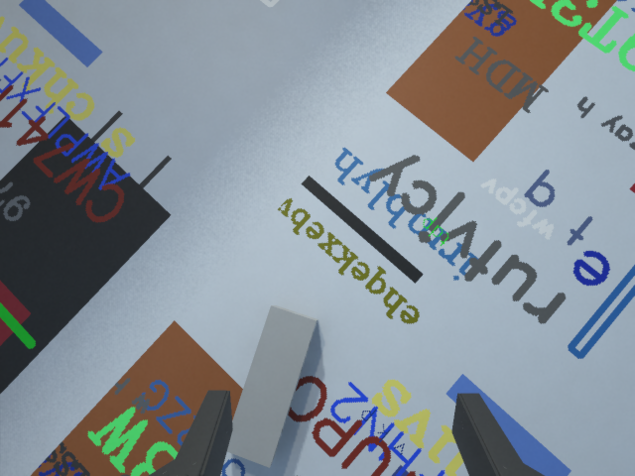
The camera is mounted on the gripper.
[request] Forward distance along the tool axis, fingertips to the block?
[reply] 5.4 centimeters
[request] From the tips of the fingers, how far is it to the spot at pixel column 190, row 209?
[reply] 15.7 centimeters
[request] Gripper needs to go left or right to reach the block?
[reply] left
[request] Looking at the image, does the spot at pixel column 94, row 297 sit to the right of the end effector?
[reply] no
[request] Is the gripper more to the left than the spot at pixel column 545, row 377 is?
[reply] yes
